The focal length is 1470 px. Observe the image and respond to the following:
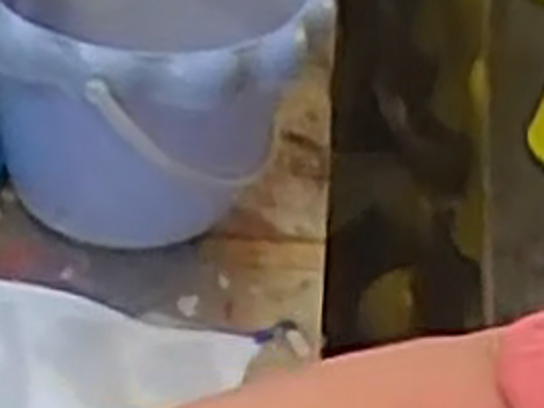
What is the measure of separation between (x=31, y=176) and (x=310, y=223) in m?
0.136

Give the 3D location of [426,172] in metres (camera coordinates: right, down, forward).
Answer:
(0.130, -0.026, 1.273)

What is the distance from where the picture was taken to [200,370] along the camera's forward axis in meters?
0.594

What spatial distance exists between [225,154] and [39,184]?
0.091 metres

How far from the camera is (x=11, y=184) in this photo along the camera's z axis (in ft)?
2.223

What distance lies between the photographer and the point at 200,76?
0.567 meters

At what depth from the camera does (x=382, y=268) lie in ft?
4.044

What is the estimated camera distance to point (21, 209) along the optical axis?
0.673 metres

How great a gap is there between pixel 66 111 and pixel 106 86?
0.026 metres

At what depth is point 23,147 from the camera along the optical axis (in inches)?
24.40

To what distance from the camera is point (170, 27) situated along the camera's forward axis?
69.8 centimetres

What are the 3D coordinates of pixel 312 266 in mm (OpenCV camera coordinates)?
(18, 28, 660)

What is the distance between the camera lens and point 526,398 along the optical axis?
0.329 meters

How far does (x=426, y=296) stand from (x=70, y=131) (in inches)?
28.62

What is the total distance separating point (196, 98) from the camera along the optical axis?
570 mm

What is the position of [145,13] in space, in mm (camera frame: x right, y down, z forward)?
(-59, -89, 691)

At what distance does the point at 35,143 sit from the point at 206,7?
0.407 ft

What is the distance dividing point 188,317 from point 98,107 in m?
0.106

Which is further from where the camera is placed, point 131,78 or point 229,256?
point 229,256
